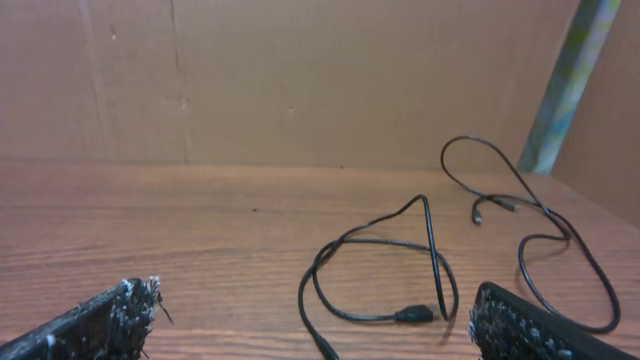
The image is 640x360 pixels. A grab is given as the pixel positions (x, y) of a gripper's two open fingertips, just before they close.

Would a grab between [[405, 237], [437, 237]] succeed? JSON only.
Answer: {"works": true}

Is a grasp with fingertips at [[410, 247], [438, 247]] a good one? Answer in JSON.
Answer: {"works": true}

